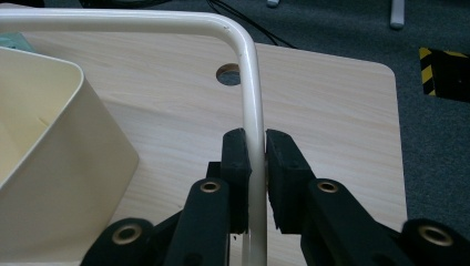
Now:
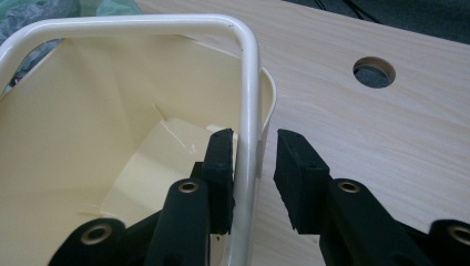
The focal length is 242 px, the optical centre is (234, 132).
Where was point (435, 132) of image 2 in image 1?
[273, 111]
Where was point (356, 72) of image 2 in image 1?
[218, 76]
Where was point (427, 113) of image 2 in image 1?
[268, 99]
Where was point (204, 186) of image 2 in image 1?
on the gripper
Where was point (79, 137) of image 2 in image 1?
out of view
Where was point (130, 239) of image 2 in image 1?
on the gripper
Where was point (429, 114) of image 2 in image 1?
[269, 99]
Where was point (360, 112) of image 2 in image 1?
[220, 104]
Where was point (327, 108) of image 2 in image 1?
[194, 105]
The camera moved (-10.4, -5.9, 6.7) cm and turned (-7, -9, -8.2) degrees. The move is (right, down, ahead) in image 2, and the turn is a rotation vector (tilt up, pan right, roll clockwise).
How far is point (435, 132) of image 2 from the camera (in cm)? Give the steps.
In image 1: (273, 111)
Lens distortion: small
Corrected for the turn = (273, 111) rotated by (7, 9, 8.2) degrees = (319, 88)
Shift in x = 319 - 435 = -116 px
Pixels from centre = 319 - 234 = 85 px
Depth = (focal length * move right - pixels from centre * move ahead) / shift = (242 * (-10.4) - 85 * 6.7) / (-116) = (-2516.8 - 569.5) / (-116) = -3086.3 / (-116) = 26.6 cm
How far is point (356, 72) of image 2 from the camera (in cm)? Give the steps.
In image 1: (218, 76)
Lens distortion: small
Corrected for the turn = (218, 76) rotated by (7, 9, 8.2) degrees = (267, 44)
Shift in x = 267 - 356 = -89 px
Pixels from centre = 267 - 234 = 33 px
Depth = (focal length * move right - pixels from centre * move ahead) / shift = (242 * (-10.4) - 33 * 6.7) / (-89) = (-2516.8 - 221.1) / (-89) = -2737.9 / (-89) = 30.8 cm
